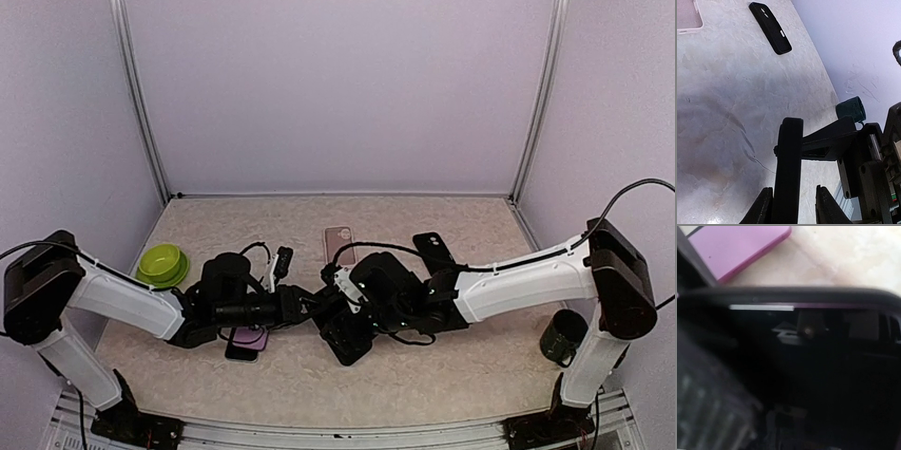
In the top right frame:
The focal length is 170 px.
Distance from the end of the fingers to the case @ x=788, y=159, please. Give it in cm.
2.6 centimeters
